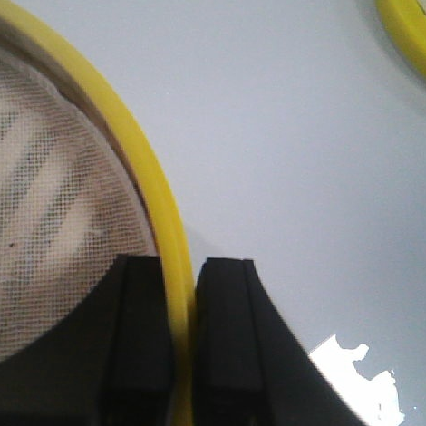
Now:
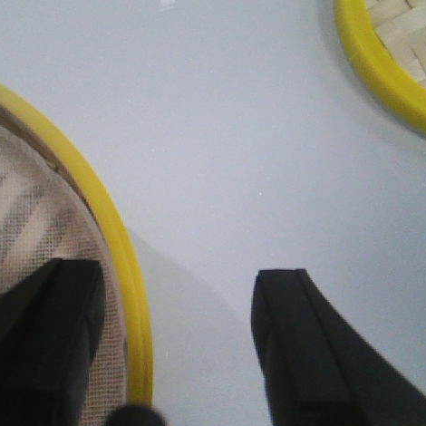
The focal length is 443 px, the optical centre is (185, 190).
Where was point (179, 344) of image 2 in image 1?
hidden
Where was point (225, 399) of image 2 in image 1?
hidden
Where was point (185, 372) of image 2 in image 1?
hidden
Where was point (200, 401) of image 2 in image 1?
hidden
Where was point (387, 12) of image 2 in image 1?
out of view
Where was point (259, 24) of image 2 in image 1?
out of view
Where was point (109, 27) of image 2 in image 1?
out of view
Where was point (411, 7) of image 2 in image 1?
out of view
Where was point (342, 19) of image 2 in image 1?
out of view
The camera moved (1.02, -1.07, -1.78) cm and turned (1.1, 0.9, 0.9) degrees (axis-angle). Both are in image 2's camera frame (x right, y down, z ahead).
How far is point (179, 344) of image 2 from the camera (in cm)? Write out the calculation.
Same point in image 1: hidden, so can't triangulate
Depth by eye ≈ 25.4 cm
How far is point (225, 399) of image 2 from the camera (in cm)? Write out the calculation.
Same point in image 1: hidden, so can't triangulate
Depth by eye ≈ 24.8 cm
